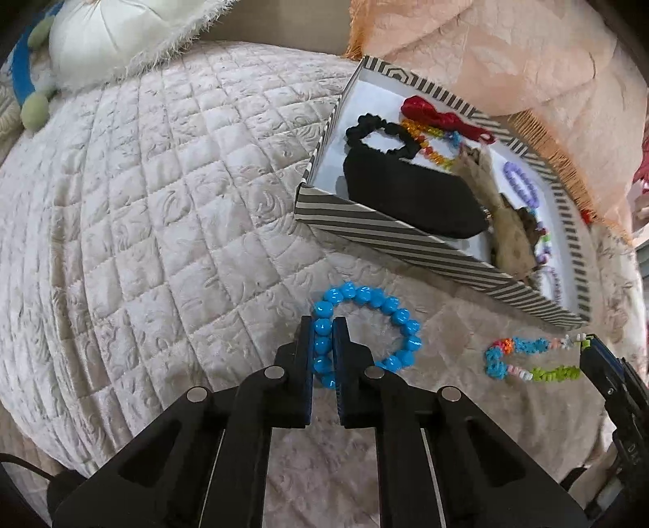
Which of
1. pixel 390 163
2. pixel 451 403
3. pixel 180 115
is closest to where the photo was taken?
pixel 451 403

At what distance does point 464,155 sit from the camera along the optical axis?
0.608ft

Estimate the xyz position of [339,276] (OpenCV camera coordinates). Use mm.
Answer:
(11, 6, 145)

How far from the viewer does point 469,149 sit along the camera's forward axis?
186mm

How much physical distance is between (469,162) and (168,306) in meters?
0.248

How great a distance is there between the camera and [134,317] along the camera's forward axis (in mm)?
109

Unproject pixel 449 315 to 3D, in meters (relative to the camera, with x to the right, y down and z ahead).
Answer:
(0.087, 0.033, 0.151)

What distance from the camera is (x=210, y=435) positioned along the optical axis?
0.057 meters

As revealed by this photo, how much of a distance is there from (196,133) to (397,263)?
0.186m

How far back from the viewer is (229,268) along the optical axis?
0.133 meters

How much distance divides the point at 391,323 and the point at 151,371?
0.138 m

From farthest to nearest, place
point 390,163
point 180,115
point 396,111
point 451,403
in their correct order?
point 396,111, point 180,115, point 390,163, point 451,403

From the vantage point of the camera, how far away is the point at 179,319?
0.379 feet

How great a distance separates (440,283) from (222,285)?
13.9 centimetres

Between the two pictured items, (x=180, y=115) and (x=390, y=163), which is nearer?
(x=390, y=163)

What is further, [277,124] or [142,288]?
[277,124]

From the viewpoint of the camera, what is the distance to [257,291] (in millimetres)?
131

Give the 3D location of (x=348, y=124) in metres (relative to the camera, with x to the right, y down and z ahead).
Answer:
(0.024, -0.124, 0.193)

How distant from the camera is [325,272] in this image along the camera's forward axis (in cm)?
14.4

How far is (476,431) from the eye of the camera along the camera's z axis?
0.164 ft

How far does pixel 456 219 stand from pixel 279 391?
148mm

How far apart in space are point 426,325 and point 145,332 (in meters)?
0.165

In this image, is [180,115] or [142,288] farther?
[180,115]
